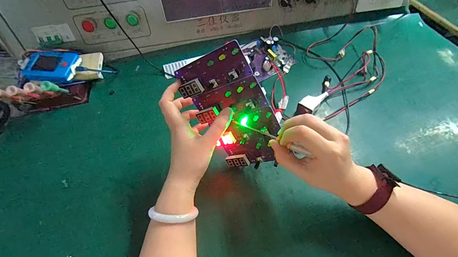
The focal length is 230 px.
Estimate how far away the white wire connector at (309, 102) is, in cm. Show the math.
Edges: (294, 115), (327, 92)
Actual span: about 8.2 cm
Span in the image = sqrt((327 - 294)^2 + (115 - 92)^2) = 40 px
Distance from the camera = focal length * actual span / span in the image = 230 * 8.2 / 40 = 47.1 cm
